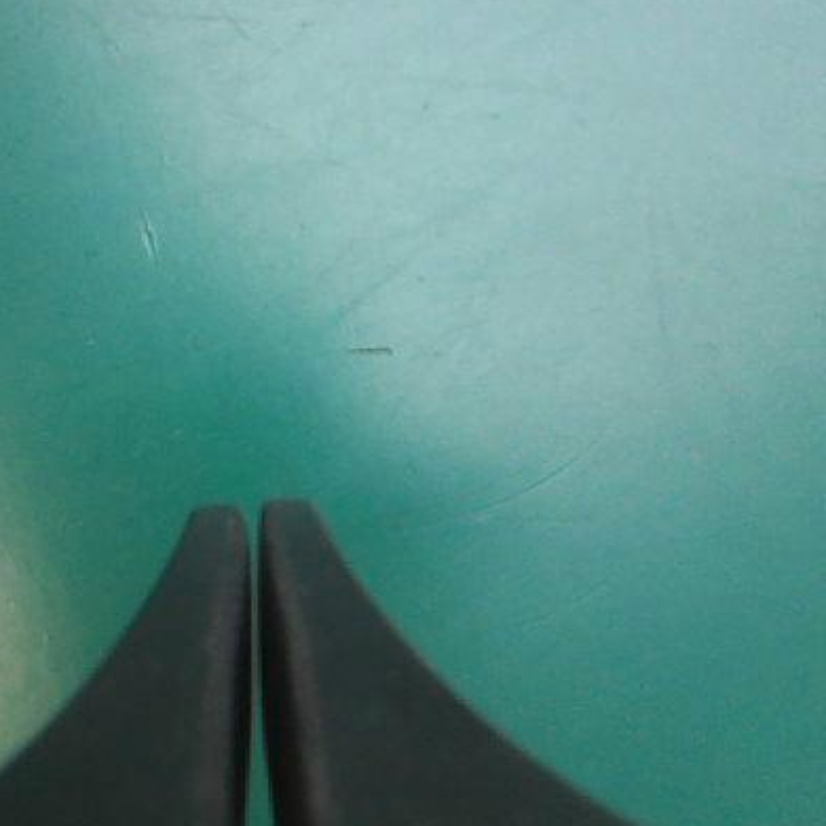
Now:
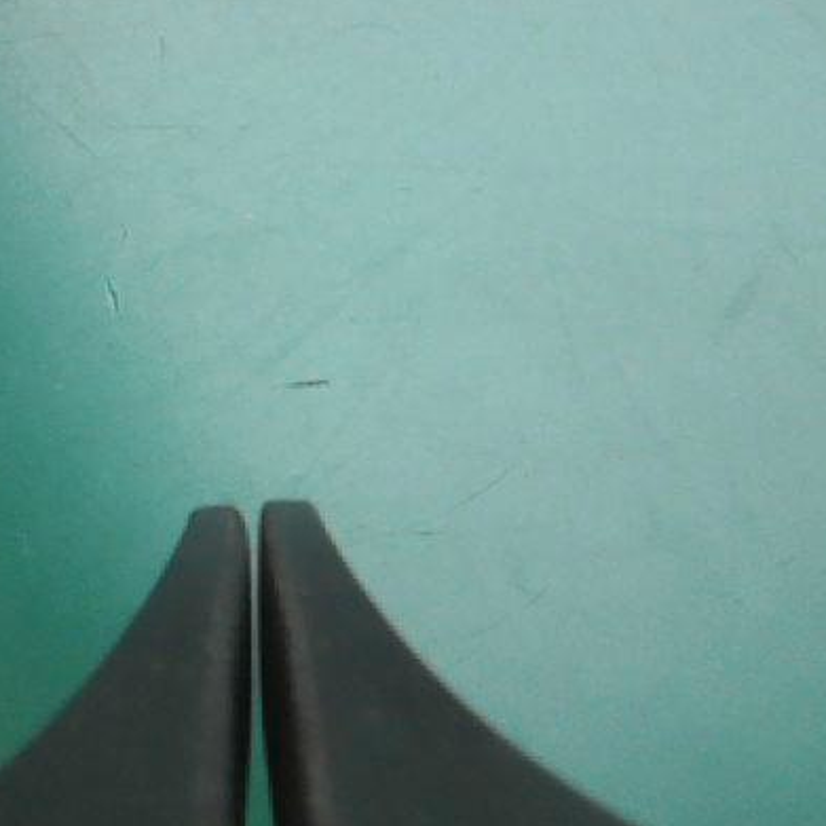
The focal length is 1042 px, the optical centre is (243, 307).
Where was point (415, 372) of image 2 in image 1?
[487, 342]
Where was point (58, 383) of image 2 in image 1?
[87, 338]
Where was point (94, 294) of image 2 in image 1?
[125, 233]
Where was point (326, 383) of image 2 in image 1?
[387, 350]
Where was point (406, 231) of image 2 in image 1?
[491, 171]
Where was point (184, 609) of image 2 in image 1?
on the gripper
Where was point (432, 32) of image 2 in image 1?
out of view
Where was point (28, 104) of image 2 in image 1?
out of view
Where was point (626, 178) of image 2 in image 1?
[756, 115]
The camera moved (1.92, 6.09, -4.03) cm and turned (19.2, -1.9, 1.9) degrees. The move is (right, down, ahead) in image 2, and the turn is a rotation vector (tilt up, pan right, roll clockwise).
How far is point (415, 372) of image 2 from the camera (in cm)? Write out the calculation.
In image 1: (487, 342)
Lens distortion: small
With the camera's turn undone = (487, 342) rotated by (-19.2, 1.9, -1.9) degrees = (550, 702)
Disparity in y = 702 - 372 = 330 px
Pixels from centre = 702 - 307 = 395 px
Depth = (focal length * move down - pixels from centre * move ahead) / disparity = (1042 * 6.09 - 395 * (-4.03)) / 330 = (6345.78 - (-1591.85)) / 330 = 7937.63 / 330 = 24.1 cm
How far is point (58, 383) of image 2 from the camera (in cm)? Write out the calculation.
In image 1: (87, 338)
Lens distortion: small
With the camera's turn undone = (87, 338) rotated by (-19.2, 1.9, -1.9) degrees = (120, 709)
Disparity in y = 709 - 383 = 326 px
Pixels from centre = 709 - 307 = 402 px
Depth = (focal length * move down - pixels from centre * move ahead) / disparity = (1042 * 6.09 - 402 * (-4.03)) / 326 = (6345.78 - (-1620.06)) / 326 = 7965.84 / 326 = 24.4 cm
